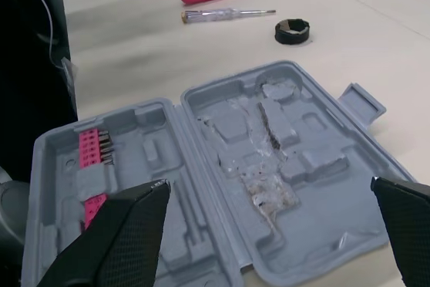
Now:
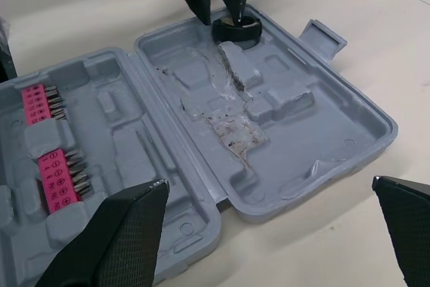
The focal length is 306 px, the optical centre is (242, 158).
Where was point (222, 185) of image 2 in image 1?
[248, 249]
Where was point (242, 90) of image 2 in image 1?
[277, 148]
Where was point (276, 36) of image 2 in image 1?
[315, 95]
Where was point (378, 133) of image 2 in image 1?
hidden
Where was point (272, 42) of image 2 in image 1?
[311, 99]
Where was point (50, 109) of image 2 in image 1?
[100, 154]
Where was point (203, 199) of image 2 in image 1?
[228, 261]
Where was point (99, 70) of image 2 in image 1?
[147, 118]
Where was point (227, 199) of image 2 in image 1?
[251, 265]
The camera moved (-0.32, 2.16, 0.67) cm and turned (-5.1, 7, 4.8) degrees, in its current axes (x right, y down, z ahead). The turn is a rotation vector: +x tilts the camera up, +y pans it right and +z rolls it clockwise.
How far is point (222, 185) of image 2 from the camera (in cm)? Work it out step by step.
Same point in image 1: (248, 249)
Lens distortion: small
Corrected for the turn = (248, 249) rotated by (5.1, -7, -4.8) degrees = (217, 221)
Shift in y = 221 - 185 = 36 px
Pixels from centre = 221 - 158 = 63 px
Depth = (focal length * move down - pixels from centre * move ahead) / shift = (306 * 2.16 - 63 * 0.67) / 36 = (660.96 - 42.21) / 36 = 618.75 / 36 = 17.2 cm
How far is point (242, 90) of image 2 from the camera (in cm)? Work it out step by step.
Same point in image 1: (277, 148)
Lens distortion: small
Corrected for the turn = (277, 148) rotated by (5.1, -7, -4.8) degrees = (237, 119)
Shift in y = 119 - 90 = 29 px
Pixels from centre = 119 - 158 = -39 px
Depth = (focal length * move down - pixels from centre * move ahead) / shift = (306 * 2.16 - (-39) * 0.67) / 29 = (660.96 - (-26.13)) / 29 = 687.09 / 29 = 23.7 cm
